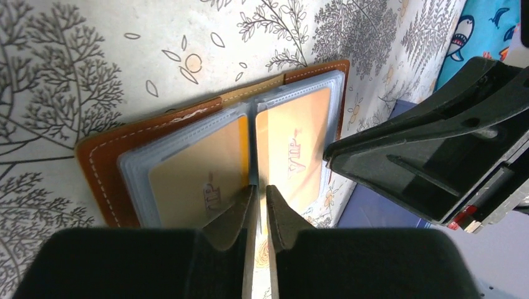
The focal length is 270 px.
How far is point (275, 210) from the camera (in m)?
0.102
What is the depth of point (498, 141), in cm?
14.8
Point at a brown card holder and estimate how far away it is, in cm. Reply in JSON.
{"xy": [100, 149], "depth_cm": 8.8}
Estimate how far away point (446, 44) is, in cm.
35.7
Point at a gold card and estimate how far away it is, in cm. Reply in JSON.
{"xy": [197, 180], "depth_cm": 11.4}
